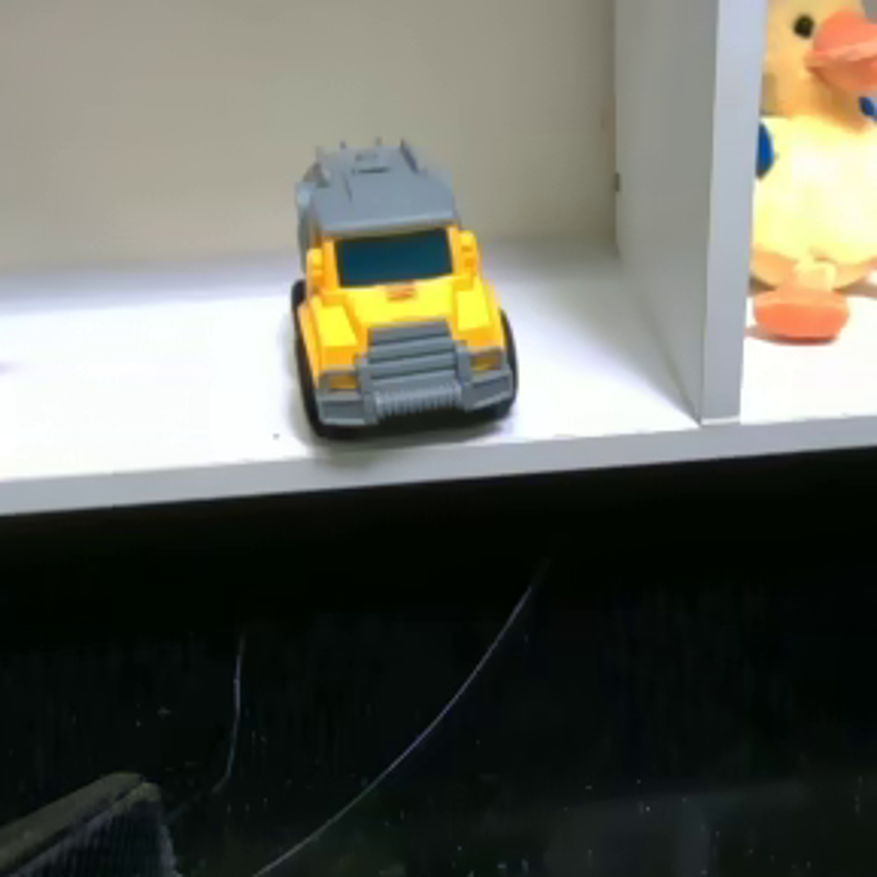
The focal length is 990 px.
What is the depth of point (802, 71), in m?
0.341
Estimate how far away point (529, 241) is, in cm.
43.3
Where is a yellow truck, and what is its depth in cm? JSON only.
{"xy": [405, 350], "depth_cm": 26.8}
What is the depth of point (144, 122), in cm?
39.8
